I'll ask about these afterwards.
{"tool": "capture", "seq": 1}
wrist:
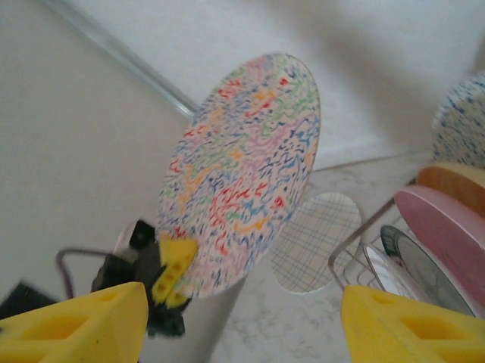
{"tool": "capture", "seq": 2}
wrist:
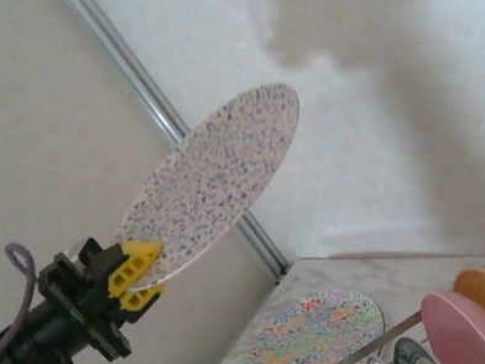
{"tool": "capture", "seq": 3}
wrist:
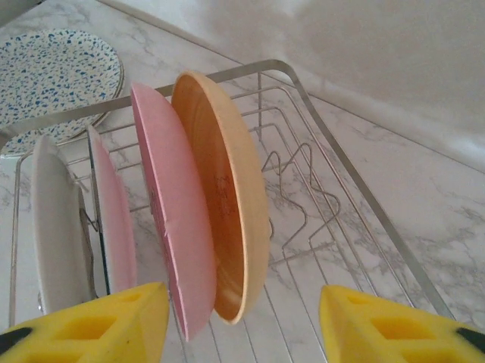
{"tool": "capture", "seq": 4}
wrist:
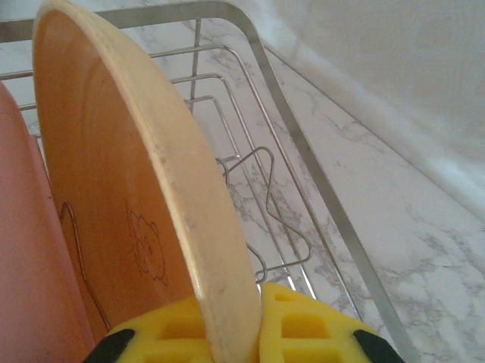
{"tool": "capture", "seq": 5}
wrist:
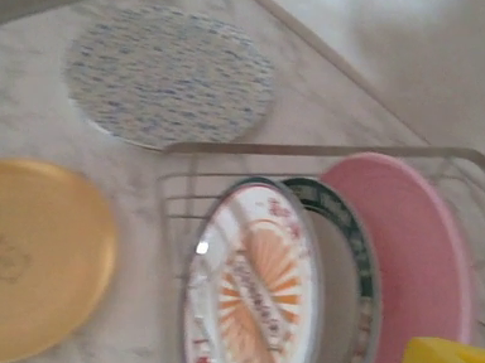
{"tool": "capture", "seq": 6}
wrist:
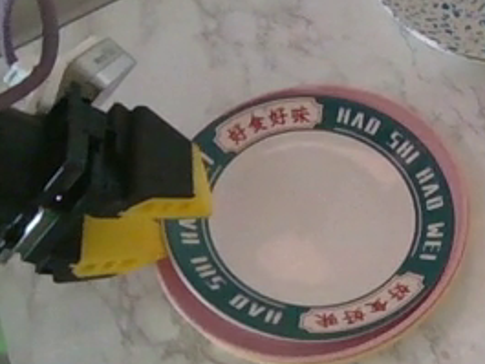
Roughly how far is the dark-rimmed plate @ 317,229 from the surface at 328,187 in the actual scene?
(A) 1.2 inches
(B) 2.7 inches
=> (A)
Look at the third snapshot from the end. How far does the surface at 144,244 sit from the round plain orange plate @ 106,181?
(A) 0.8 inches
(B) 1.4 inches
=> (B)
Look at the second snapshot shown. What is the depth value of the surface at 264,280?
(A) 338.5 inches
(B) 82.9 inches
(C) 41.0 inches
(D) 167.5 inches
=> (C)
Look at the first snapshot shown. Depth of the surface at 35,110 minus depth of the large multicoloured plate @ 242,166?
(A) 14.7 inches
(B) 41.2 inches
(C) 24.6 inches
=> (A)
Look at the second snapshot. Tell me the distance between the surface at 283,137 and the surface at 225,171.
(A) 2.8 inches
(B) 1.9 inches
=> (A)
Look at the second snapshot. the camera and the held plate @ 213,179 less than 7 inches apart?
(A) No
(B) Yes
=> (A)
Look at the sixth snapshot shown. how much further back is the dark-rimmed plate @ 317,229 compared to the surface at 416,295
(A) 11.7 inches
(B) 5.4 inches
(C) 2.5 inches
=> (C)
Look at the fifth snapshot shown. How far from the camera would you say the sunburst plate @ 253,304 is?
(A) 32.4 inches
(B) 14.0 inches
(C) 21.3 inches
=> (B)
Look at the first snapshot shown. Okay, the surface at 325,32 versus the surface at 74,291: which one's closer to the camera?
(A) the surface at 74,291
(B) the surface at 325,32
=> (B)
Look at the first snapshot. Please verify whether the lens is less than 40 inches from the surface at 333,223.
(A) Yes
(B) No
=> (A)
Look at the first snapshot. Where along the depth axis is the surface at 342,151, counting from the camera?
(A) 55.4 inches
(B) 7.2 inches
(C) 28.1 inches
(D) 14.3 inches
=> (C)
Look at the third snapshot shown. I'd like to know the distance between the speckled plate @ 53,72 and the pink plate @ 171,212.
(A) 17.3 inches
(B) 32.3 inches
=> (A)
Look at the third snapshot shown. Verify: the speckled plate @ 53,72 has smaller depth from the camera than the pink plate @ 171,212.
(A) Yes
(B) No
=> (B)
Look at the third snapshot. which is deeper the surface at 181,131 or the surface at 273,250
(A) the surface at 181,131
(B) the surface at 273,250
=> (B)
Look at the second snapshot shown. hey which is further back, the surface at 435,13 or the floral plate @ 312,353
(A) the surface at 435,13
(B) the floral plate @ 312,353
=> (B)
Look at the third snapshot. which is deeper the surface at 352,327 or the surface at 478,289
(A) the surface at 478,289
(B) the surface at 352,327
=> (A)
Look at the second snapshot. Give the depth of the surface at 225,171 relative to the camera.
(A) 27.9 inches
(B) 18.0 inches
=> (B)
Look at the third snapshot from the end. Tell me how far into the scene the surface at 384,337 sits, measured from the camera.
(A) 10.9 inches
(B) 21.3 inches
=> (A)
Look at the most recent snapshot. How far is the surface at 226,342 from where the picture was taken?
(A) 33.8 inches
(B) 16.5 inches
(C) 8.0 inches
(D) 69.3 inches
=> (B)
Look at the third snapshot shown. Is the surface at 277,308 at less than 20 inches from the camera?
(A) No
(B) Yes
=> (B)
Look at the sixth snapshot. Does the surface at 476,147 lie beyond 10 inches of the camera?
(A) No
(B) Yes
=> (B)
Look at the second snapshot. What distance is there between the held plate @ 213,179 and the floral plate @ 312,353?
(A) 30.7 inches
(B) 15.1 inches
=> (B)
